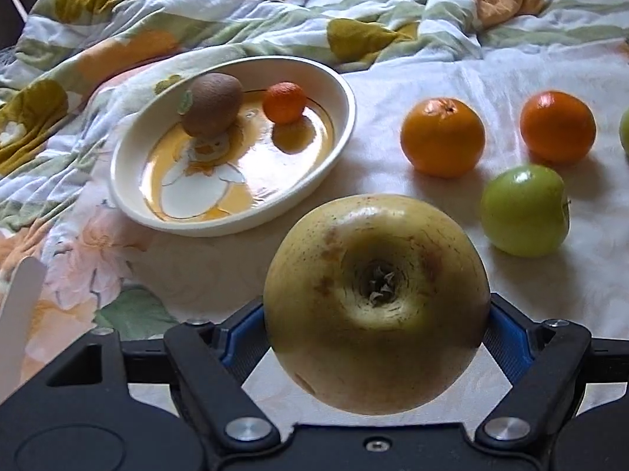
Stitching this image onto the left end of a panorama, would the brown kiwi sit nearer the stitch line than the far edge? Return JSON.

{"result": "no"}

If you kept only the pixel columns with index above width / 2, would the brown kiwi still be visible? Return JSON.

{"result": "no"}

